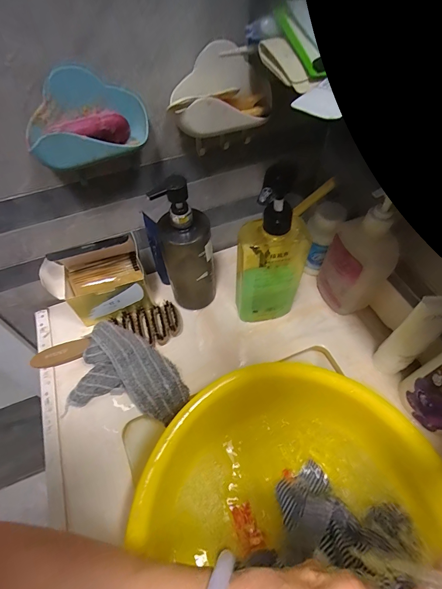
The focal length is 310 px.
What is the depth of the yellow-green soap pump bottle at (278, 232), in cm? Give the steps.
Edge pixels: (277, 162), (271, 319)
Actual size across the view ≈ 19.5 cm
Size in the image = sqrt((277 - 271)^2 + (319 - 162)^2) = 157 px
Depth = focal length * actual size / size in the image = 310 * 19.5 / 157 = 38.5 cm
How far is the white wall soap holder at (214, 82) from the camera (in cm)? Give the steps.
Edge pixels: (169, 98), (272, 98)
Actual size across the view ≈ 11.2 cm
Size in the image = 272 - 169 = 103 px
Depth = focal length * actual size / size in the image = 310 * 11.2 / 103 = 33.7 cm
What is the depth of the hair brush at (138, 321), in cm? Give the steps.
Edge pixels: (30, 360), (181, 321)
Actual size across the view ≈ 22.7 cm
Size in the image = sqrt((181 - 30)^2 + (360 - 321)^2) = 156 px
Depth = focal length * actual size / size in the image = 310 * 22.7 / 156 = 45.1 cm
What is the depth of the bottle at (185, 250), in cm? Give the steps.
Edge pixels: (171, 175), (201, 309)
Actual size across the view ≈ 18.5 cm
Size in the image = sqrt((201 - 171)^2 + (309 - 175)^2) = 137 px
Depth = focal length * actual size / size in the image = 310 * 18.5 / 137 = 41.9 cm
